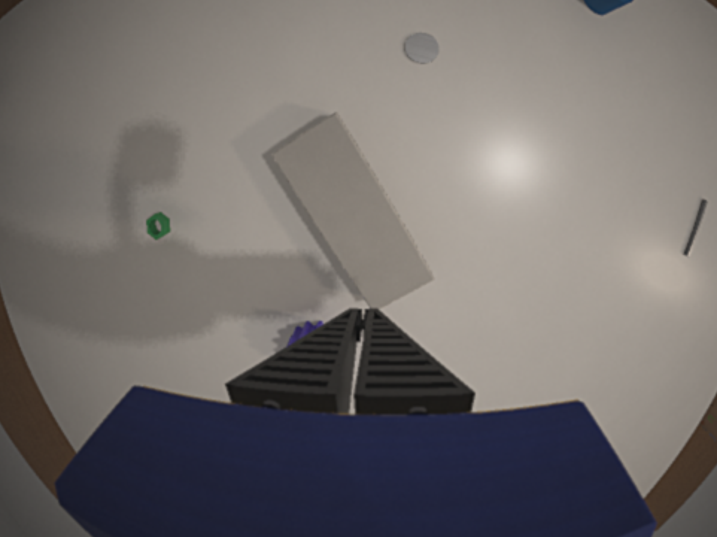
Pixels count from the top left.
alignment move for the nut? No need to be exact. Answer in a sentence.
To aim the arm at the nut, jog it 15 cm to the left and 3 cm up.
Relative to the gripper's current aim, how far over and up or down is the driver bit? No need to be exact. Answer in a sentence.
The in-plane displacement between the gripper axis and the driver bit amounts to 29 cm to the right and 3 cm up.
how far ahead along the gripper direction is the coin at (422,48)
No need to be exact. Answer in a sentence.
The remaining forward travel before the fingers are even with the coin at (422,48) is 7 cm.
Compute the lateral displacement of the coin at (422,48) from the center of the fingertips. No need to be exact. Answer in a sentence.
To line the gripper up with the coin at (422,48), it needs to move 3 cm to the right.
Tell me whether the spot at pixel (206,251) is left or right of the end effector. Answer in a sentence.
Horizontally, the spot at pixel (206,251) is offset from the gripper to the left.
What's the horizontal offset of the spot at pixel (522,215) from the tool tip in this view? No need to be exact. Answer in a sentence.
Compared with the fingertips, the spot at pixel (522,215) sits off to the side by 10 cm to the right.
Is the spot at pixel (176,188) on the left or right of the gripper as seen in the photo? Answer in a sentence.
In the photo, the spot at pixel (176,188) is found to the left of the gripper.
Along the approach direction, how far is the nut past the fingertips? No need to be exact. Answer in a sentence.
Along the tool axis, the nut sits beyond the tool tip by 6 cm.
